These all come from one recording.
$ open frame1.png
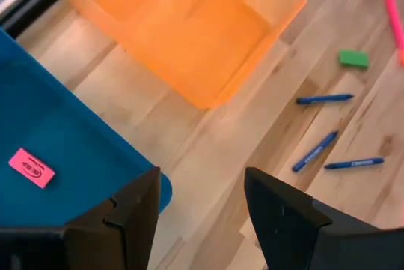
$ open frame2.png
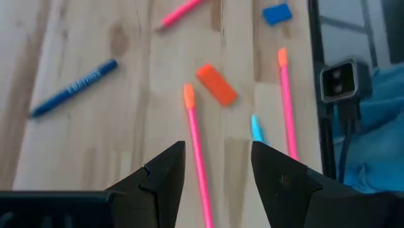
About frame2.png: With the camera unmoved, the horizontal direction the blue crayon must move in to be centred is right.
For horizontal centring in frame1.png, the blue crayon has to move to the left.
